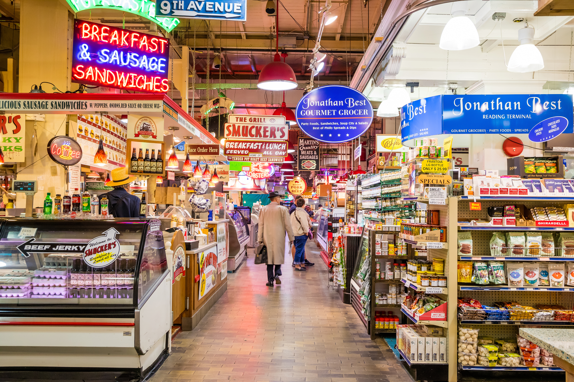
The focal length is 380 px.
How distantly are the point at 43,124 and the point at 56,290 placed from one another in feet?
15.0

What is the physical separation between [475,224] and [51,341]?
4.41m

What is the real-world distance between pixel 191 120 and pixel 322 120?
9.20 feet

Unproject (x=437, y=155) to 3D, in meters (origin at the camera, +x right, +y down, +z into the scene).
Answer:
(1.70, -0.40, 4.26)

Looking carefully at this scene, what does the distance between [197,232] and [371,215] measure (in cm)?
346

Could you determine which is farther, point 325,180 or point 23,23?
point 325,180

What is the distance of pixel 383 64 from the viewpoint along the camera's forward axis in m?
6.53

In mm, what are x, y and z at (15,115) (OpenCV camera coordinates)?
(-4819, -1343, 6715)

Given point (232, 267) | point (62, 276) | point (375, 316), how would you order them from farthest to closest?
point (232, 267), point (375, 316), point (62, 276)

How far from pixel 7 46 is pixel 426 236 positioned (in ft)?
34.1

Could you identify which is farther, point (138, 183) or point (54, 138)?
point (138, 183)

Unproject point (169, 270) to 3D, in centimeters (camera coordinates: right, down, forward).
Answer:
(-142, 96, 457)

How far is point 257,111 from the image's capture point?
1459 cm

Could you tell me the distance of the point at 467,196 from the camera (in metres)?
4.00

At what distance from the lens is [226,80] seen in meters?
12.9

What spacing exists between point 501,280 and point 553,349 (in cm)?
233

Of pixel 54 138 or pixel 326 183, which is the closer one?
pixel 54 138

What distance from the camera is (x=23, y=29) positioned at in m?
7.09

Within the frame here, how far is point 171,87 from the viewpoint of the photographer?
9352mm

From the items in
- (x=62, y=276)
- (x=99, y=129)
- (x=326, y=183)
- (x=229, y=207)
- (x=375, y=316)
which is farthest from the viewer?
(x=326, y=183)

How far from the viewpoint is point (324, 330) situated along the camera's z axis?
5.41 meters

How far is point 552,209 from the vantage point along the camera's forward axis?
4102mm

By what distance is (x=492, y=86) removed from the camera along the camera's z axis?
23.5 feet
